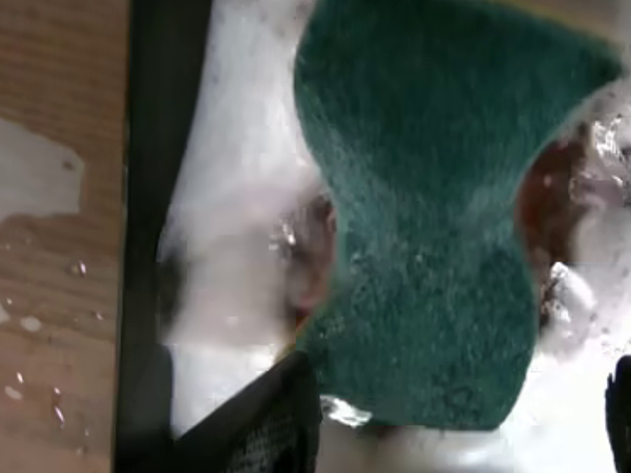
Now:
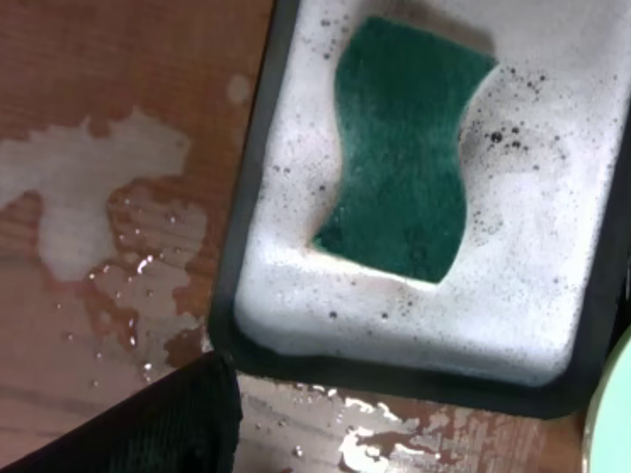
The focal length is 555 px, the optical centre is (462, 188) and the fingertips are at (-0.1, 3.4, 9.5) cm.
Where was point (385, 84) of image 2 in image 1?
[384, 114]
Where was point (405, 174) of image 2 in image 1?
[430, 284]
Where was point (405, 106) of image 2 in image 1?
[424, 164]
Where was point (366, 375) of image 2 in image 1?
out of view
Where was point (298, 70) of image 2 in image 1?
[233, 62]
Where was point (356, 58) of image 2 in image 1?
[324, 59]
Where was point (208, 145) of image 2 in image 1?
[112, 168]
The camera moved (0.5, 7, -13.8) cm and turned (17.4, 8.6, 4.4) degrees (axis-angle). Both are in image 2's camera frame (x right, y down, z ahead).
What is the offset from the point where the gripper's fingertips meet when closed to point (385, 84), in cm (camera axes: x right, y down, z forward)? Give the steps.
Match in image 1: (384, 114)
Lens distortion: small
Corrected for the turn = (384, 114) rotated by (-17.4, -8.6, -4.4) degrees = (296, 294)
Disparity in y = 294 − 84 = 210 px
Pixels from centre = 294 − 188 = 106 px
Depth = (focal length × move down − pixels from centre × move ahead) ÷ disparity = (555 × 7 − 106 × (-13.8)) ÷ 210 = (3885 − (-1462.8)) ÷ 210 = 5347.8 ÷ 210 = 25.5 cm
Right of the camera = (x − centre x) × depth ÷ focal length = (385 − 462) × 25.5 ÷ 555 = -3.5 cm
Down from the camera = (y − centre y) × depth ÷ focal length = (84 − 188) × 25.5 ÷ 555 = -4.8 cm
From the fingertips = (right, down, depth) − fingertips = (-3.5, -4.8, 25.5) − (-0.1, 3.4, 9.5) = (-3.4, -8.2, 16.0) cm
Between the fingers? no
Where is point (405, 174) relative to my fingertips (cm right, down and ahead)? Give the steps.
Match in image 1: (430, 284)
Lens distortion: small
Corrected for the turn = (430, 284) rotated by (-17.4, -8.6, -4.4) degrees = (352, 484)
Disparity in y = 484 − 174 = 310 px
Pixels from centre = 484 − 188 = 296 px
Depth = (focal length × move down − pixels from centre × move ahead) ÷ disparity = (555 × 7 − 296 × (-13.8)) ÷ 310 = (3885 − (-4084.8)) ÷ 310 = 7969.8 ÷ 310 = 25.7 cm
Right of the camera = (x − centre x) × depth ÷ focal length = (405 − 462) × 25.7 ÷ 555 = -2.6 cm
Down from the camera = (y − centre y) × depth ÷ focal length = (174 − 188) × 25.7 ÷ 555 = -0.6 cm
From the fingertips = (right, down, depth) − fingertips = (-2.6, -0.6, 25.7) − (-0.1, 3.4, 9.5) = (-2.5, -4.0, 16.2) cm
Between the fingers? no
